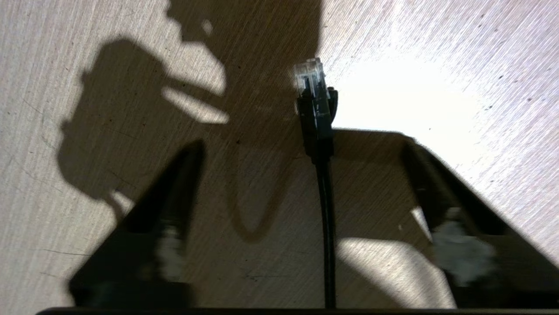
What is the distance between the camera and pixel (451, 183), in mm? Return JSON.
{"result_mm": 95}

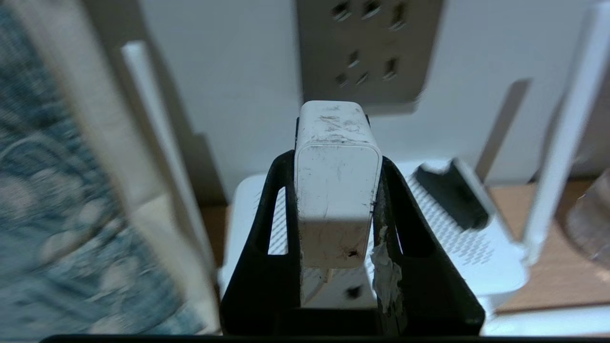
What is the distance between the camera and the adapter seen at (338, 176), in mm? Return JSON.
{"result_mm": 108}

